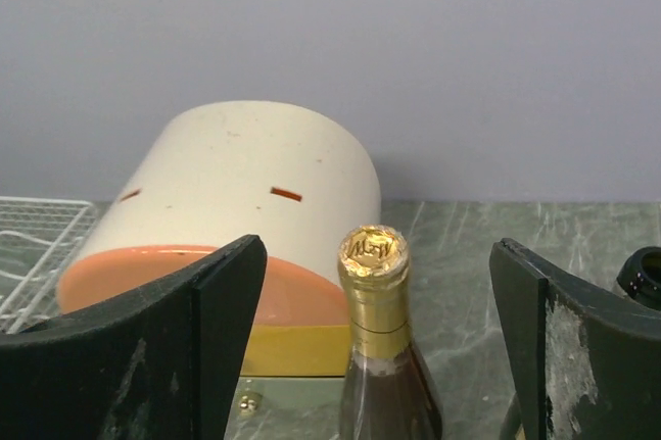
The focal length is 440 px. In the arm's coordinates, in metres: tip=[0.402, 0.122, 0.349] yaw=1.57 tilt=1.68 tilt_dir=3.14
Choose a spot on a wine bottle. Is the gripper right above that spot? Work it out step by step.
Wine bottle: pixel (390, 404)
Where the gripper would land: (381, 288)
Error right in the image ≈ 0.000 m
Error up in the image ≈ -0.015 m
Image right, in the arm's axes = (cos(yaw), sin(yaw)) = (cos(1.57), sin(1.57)) = (0.001, 1.000)
Image up, in the arm's axes = (-sin(yaw), cos(yaw)) = (-1.000, 0.001)
Move = error right × image right + error up × image up = 0.000 × (0.001, 1.000) + (-0.015) × (-1.000, 0.001) = (0.015, 0.000) m
New position = tip + move = (0.402, 0.122) + (0.015, 0.000) = (0.417, 0.122) m
Length of the move = √(0.015² + 0.000²) = 0.015 m
Lined up (within 0.02 m)? 0.015 < 0.02, so yes
